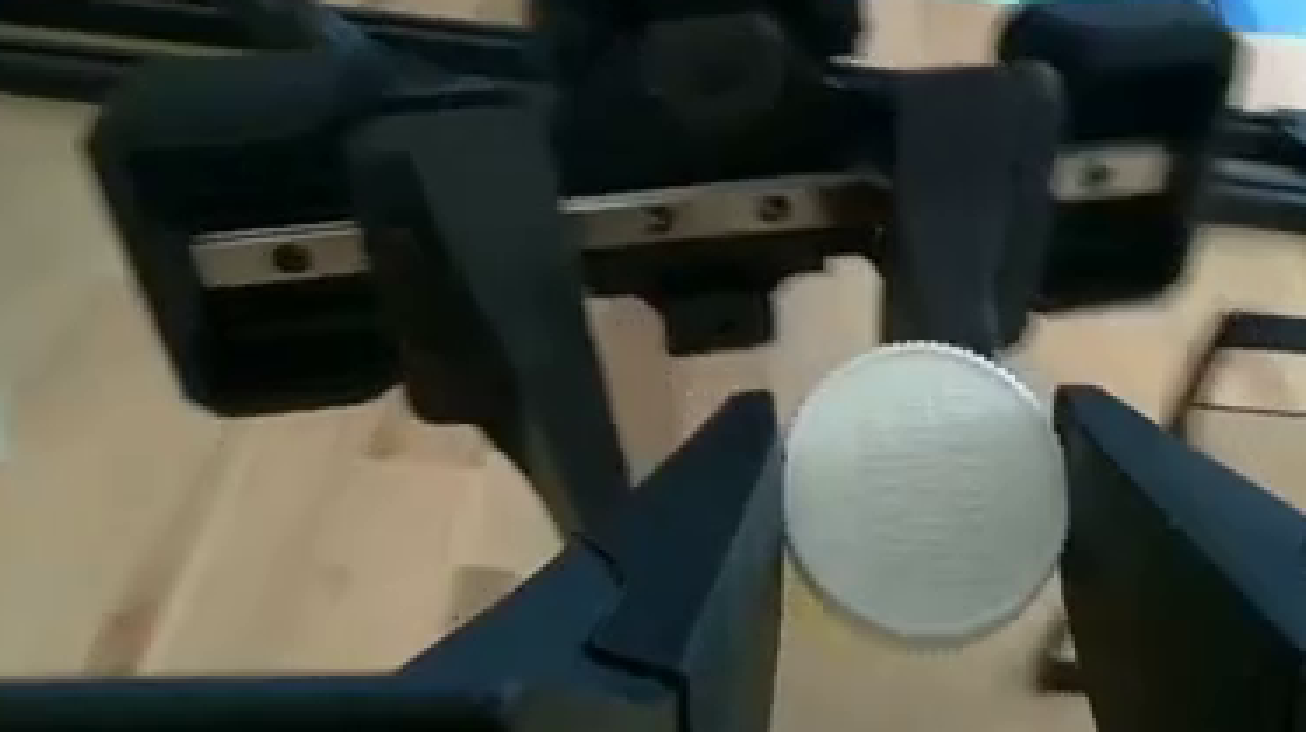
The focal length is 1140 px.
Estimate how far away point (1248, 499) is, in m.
0.080
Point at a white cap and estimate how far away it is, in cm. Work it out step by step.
Position in the image: (922, 446)
Opposite edges: (926, 344), (926, 642)
Size in the image = 642 - 344 = 298 px
Physical size ≈ 2.5 cm
Distance from the camera = focal length · physical size / size in the image = 1140 · 2.5 / 298 = 9.6 cm
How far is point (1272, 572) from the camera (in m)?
0.069
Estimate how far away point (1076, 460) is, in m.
0.094
